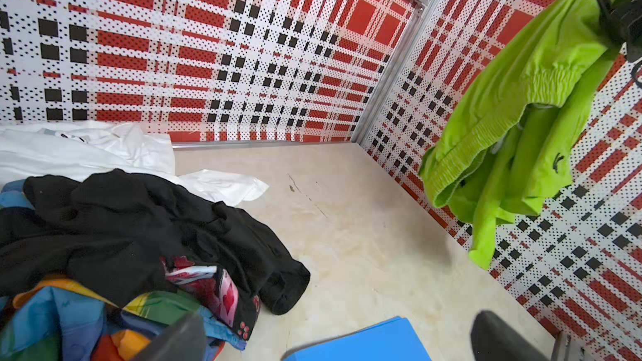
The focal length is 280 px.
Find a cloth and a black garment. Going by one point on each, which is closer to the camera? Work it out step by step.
Cloth: at (496, 163), depth ≈ 51.4 cm
Black garment: at (100, 232), depth ≈ 23.6 cm
Compare the depths: 23.6 < 51.4
Closer to the camera: black garment
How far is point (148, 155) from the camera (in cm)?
48.5
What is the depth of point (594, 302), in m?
0.62
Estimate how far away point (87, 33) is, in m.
0.42
